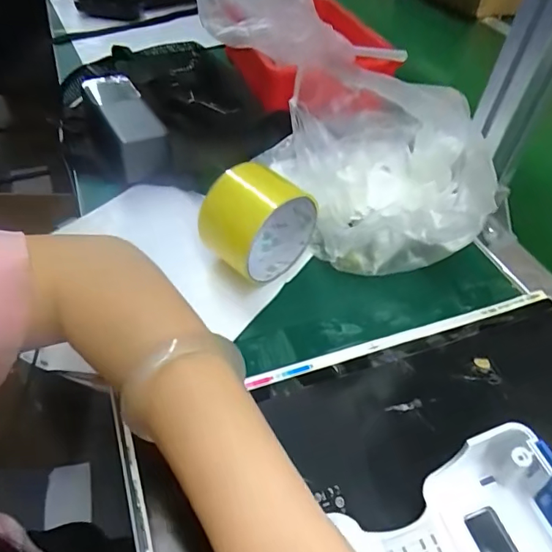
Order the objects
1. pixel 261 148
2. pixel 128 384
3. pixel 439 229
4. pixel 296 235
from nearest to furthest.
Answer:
pixel 128 384
pixel 439 229
pixel 296 235
pixel 261 148

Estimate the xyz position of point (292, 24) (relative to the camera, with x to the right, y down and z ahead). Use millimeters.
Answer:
(20, -309, 570)

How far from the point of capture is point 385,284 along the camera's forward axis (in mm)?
391

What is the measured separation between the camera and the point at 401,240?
39.0 centimetres

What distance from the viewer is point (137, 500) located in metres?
0.268

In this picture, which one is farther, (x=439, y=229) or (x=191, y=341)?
(x=439, y=229)

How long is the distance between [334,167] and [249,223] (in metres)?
0.109

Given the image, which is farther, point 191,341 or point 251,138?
point 251,138

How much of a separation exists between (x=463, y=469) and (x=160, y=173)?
0.381 m

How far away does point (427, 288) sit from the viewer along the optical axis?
15.13 inches

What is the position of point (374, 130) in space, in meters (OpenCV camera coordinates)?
(0.093, -0.138, 0.438)

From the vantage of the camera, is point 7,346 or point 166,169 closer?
point 7,346

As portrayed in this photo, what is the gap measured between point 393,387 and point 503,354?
0.288 feet

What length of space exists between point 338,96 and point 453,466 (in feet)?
1.084

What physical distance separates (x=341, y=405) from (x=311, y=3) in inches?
19.56

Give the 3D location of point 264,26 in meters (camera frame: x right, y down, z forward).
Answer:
(-0.013, -0.281, 0.522)

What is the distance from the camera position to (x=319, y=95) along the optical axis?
0.434m

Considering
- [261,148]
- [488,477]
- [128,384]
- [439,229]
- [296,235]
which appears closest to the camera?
[128,384]

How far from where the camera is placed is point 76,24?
33.69 inches

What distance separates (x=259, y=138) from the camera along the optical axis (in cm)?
48.0

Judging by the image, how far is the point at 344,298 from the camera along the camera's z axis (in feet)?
1.269

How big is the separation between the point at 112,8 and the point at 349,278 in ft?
3.236

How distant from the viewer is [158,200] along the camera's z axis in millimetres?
488
